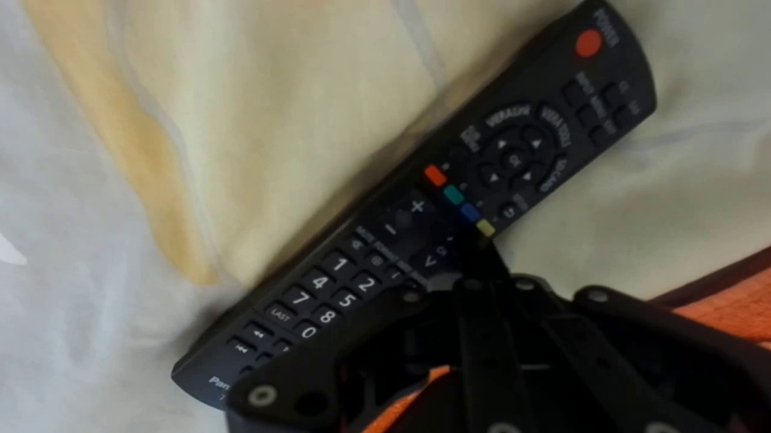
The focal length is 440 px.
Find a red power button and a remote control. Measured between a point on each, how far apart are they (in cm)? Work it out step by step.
Red power button: pixel (590, 39), depth: about 13.8 cm
Remote control: pixel (568, 98), depth: about 14.5 cm
Gap across the image: about 1.7 cm
Depth gap = 14.5 - 13.8 = 0.7 cm
Distance = sqrt(gap across the image^2 + depth gap^2) = sqrt(1.7^2 + 0.7^2) = 1.8 cm
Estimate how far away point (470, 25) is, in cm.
14.2
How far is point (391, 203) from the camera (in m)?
0.155
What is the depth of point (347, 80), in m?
0.145
